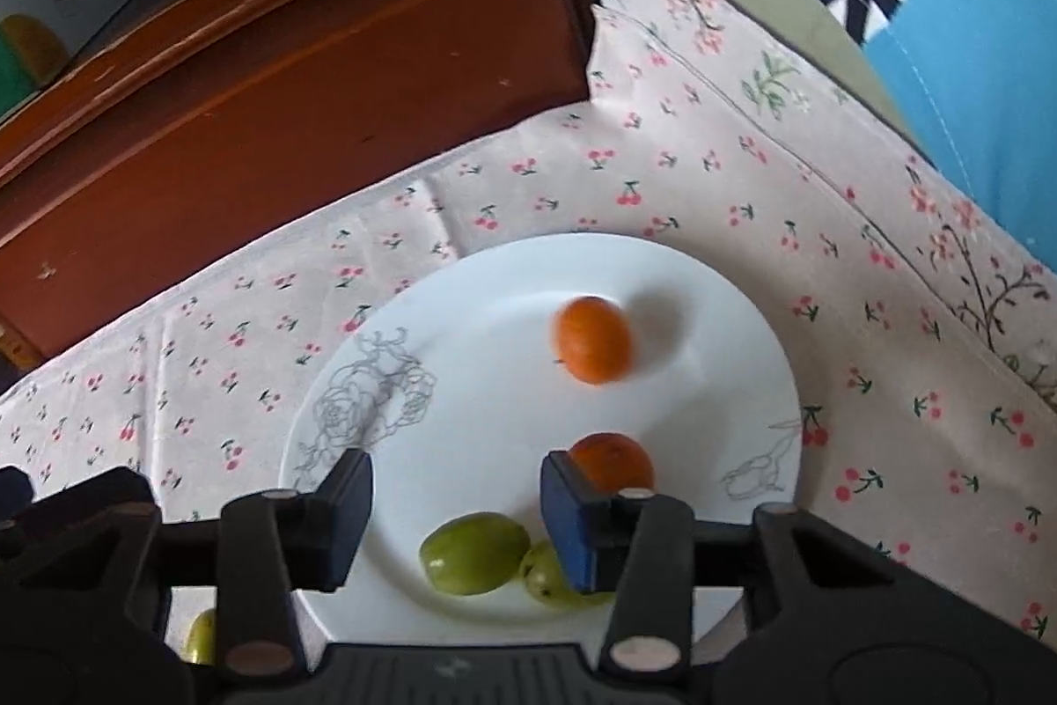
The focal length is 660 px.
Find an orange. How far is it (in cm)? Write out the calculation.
Pixel: (590, 328)
Endpoints: (579, 298), (607, 382)
Span in the image = sqrt((607 - 579)^2 + (382 - 298)^2) = 89 px
Physical span: about 3.3 cm
Distance = focal length * physical span / span in the image = 660 * 3.3 / 89 = 24.5 cm
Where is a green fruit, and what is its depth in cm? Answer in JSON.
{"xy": [472, 555], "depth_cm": 19.9}
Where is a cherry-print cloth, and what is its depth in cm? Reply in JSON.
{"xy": [976, 420], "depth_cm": 16.4}
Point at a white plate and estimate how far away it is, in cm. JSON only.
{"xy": [458, 396], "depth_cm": 27.3}
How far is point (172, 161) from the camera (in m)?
0.348
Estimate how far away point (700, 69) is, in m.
0.262
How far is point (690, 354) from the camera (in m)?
0.240
